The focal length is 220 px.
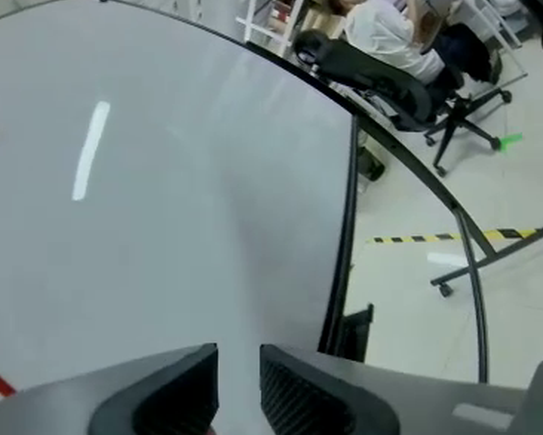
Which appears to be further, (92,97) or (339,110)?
(339,110)

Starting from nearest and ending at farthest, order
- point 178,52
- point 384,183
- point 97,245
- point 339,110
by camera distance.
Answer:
point 97,245 < point 178,52 < point 339,110 < point 384,183

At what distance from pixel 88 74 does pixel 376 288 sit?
1523mm

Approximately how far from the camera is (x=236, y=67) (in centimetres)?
38.3

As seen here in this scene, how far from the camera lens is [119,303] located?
0.122 m

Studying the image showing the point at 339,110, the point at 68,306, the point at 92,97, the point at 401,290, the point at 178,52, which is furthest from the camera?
the point at 401,290

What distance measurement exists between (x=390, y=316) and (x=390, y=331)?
8.5cm

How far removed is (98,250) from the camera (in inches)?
5.16

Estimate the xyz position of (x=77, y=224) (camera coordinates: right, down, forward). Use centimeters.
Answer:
(-14.5, 0.3, 13.2)

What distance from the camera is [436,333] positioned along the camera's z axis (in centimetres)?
84.1

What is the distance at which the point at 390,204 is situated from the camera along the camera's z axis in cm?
167.3

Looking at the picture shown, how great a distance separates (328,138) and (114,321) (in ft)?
1.239

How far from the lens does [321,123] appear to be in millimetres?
390

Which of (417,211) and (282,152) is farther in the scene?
(417,211)

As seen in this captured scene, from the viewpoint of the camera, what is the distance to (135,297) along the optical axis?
129 mm

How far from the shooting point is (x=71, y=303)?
10.5 cm

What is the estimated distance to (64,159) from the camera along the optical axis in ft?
0.490

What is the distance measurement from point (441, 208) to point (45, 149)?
1.675 m

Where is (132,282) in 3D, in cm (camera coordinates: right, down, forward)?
(-9.6, 4.5, 13.3)

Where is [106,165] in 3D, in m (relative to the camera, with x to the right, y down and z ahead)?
(-0.146, -0.050, 0.167)

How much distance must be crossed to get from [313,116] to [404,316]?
1.112 m

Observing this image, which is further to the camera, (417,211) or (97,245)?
(417,211)

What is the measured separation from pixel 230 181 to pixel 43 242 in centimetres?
17.2
